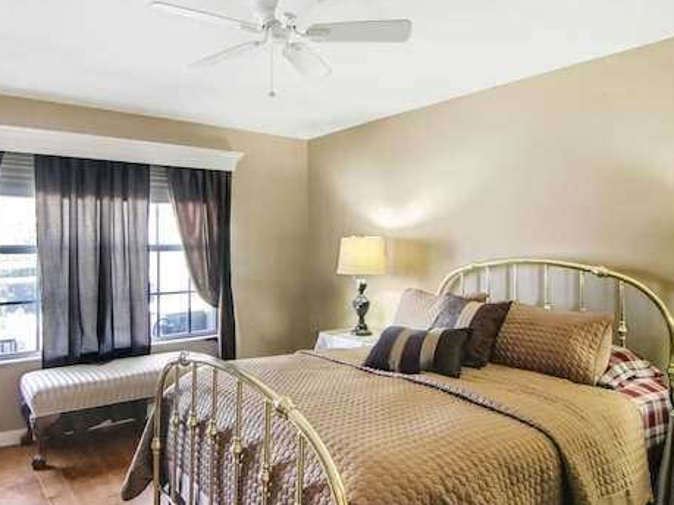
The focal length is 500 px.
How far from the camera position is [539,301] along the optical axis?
10.4ft

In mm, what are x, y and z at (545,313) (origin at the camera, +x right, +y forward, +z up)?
(1058, 2728, -310)

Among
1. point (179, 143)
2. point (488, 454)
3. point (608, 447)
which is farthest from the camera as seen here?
point (179, 143)

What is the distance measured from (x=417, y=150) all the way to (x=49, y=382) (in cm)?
301

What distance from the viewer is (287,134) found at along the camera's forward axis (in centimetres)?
465

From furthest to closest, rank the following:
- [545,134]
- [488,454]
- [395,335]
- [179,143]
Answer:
1. [179,143]
2. [545,134]
3. [395,335]
4. [488,454]

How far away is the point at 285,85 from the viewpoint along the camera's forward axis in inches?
127

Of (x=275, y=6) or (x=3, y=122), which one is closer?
(x=275, y=6)

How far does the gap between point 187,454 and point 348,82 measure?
92.0 inches

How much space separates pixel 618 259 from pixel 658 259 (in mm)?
180

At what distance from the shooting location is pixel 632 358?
2.61m

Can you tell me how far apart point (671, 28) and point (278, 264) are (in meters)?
3.26

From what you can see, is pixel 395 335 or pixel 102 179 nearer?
pixel 395 335

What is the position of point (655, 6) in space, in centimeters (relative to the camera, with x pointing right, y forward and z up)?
(137, 231, 107)

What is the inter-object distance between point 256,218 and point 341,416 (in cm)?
296

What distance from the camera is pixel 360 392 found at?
2.13m

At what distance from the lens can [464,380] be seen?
2.40 metres

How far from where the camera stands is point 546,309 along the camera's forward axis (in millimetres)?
2878

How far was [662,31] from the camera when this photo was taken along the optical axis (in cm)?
259

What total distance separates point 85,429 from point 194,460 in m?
1.91

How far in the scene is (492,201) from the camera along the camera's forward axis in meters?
3.42

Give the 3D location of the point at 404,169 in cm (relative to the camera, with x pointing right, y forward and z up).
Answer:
(51, 397, 65)

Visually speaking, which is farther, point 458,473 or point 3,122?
point 3,122
